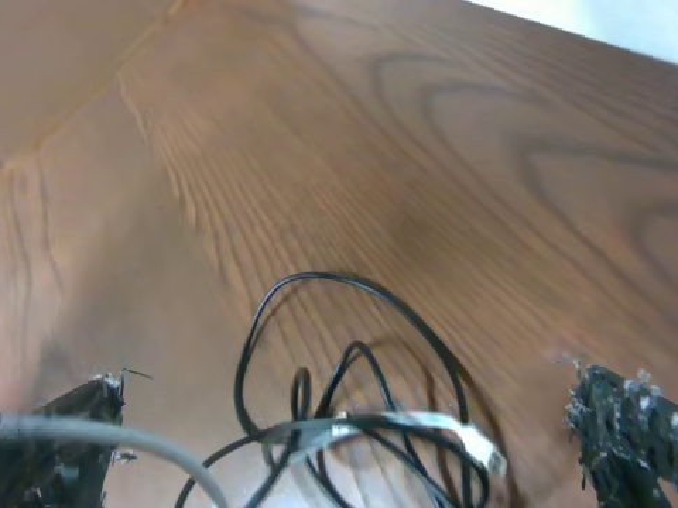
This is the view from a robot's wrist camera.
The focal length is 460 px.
Q1. Distance from camera: which is greater, the surface at (663, 85) or the surface at (253, 274)?
A1. The surface at (253, 274).

Q2. Distance from camera: which is greater, the surface at (386, 414) or the surface at (447, 143)?
A2. The surface at (447, 143).

Q3. What's the depth to the surface at (397, 394)?
A3. 29.2 cm.

Q4. What's the z-distance of the surface at (552, 234) from the camera?
A4. 29.4 cm.

Q5. Distance of the surface at (363, 357) from the lens?
A5. 31.6 cm.

Q6. Calculate the distance from the surface at (363, 357) to the surface at (253, 274).
A6. 13.8 cm.

